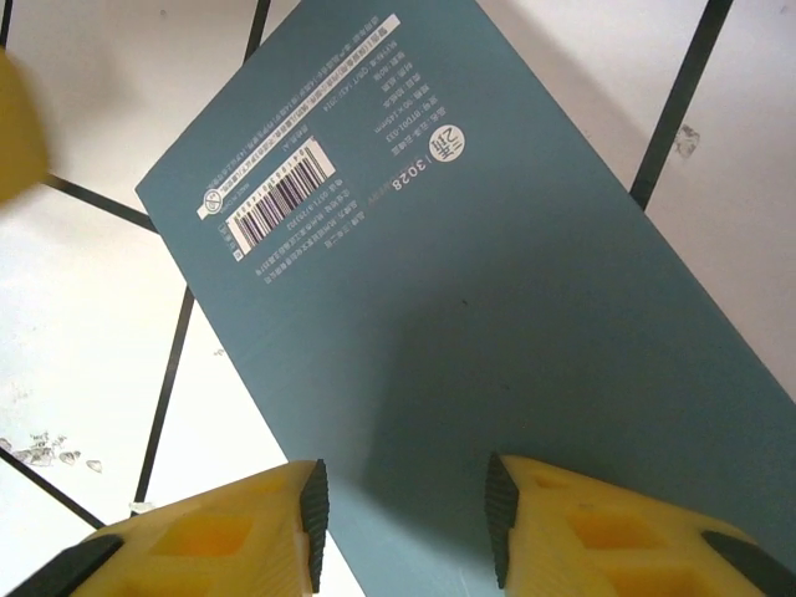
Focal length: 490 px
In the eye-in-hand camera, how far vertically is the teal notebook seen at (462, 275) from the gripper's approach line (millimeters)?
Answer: Target offset 34mm up.
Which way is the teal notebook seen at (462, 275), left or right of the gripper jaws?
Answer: right
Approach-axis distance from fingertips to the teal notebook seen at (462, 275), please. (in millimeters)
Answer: Still 21mm.
